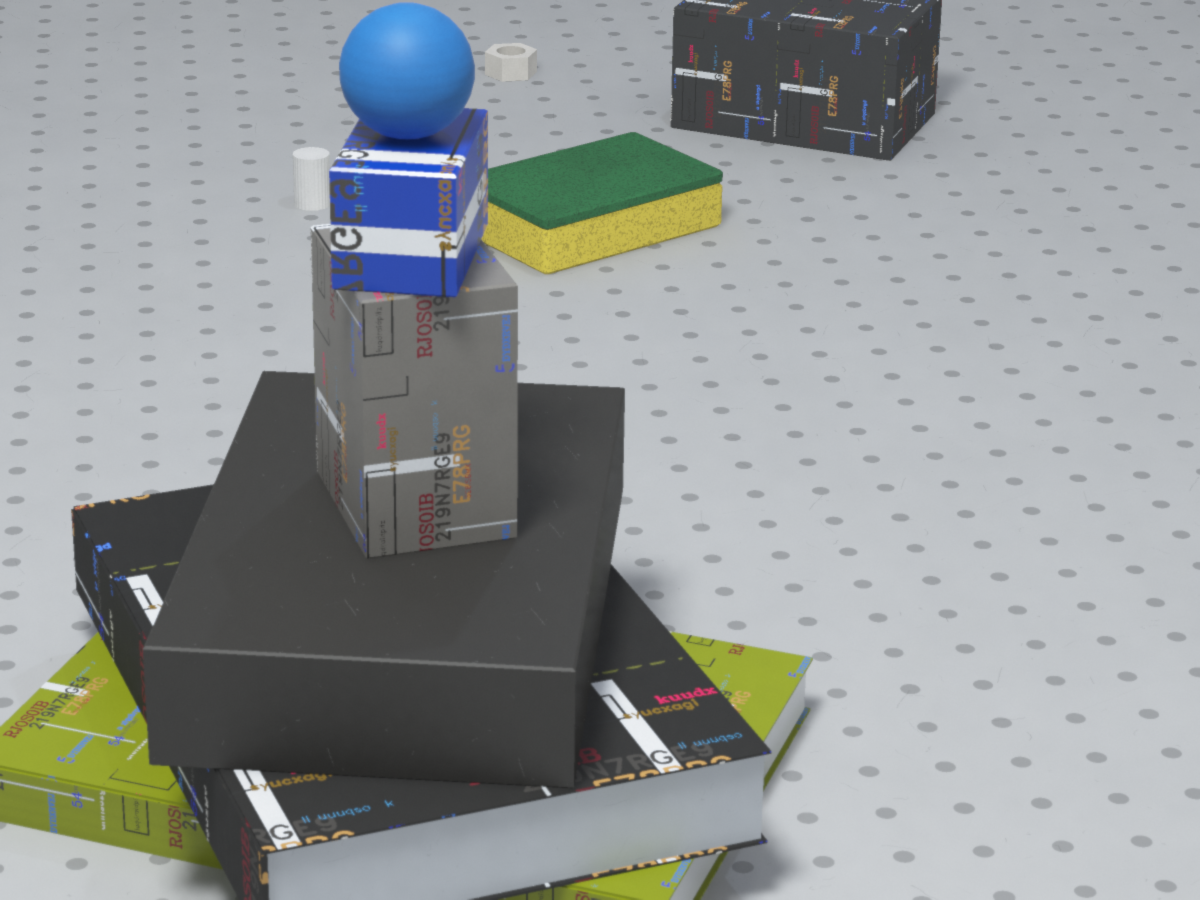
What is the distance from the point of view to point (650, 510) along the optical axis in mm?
1285

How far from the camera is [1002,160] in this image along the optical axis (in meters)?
1.66

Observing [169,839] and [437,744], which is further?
[169,839]

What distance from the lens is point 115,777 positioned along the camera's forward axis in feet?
3.45

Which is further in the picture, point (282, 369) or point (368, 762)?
point (282, 369)

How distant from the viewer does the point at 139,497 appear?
1163 mm

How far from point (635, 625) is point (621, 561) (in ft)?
0.54

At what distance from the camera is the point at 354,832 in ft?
3.15

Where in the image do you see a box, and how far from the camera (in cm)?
[391, 631], 98.6 cm

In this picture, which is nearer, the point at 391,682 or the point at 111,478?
the point at 391,682

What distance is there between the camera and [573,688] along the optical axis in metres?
0.97

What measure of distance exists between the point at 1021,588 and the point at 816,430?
0.16 metres

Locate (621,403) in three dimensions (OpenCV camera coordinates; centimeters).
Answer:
(0.8, -1.7, 114.2)

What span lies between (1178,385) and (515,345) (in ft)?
1.59

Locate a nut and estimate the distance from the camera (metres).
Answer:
[510, 62], 1.756 metres

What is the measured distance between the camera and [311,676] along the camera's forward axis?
97.4 cm

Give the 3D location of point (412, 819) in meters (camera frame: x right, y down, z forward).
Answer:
(-0.057, 0.113, 0.968)

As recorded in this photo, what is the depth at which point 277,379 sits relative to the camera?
1155mm

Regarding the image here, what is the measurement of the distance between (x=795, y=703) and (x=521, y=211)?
44.5cm
